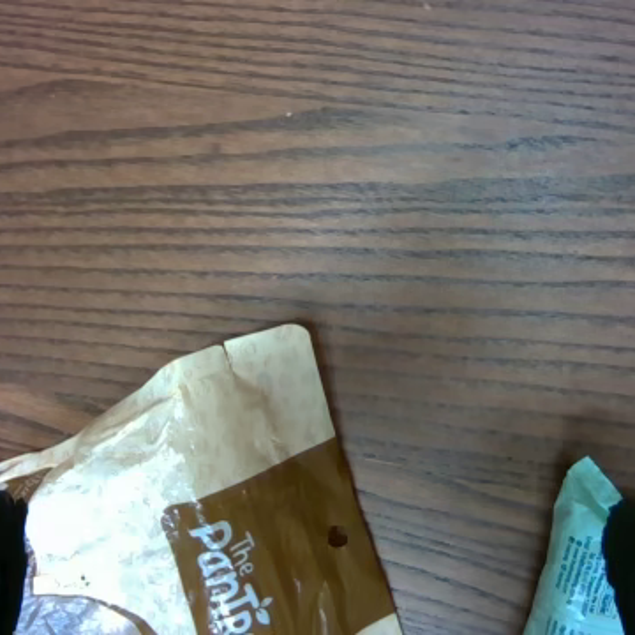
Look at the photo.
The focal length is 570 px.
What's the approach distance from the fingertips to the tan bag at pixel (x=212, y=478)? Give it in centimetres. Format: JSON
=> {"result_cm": 7.0}
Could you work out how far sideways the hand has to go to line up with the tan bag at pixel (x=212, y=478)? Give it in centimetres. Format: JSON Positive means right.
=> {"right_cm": -3.8}
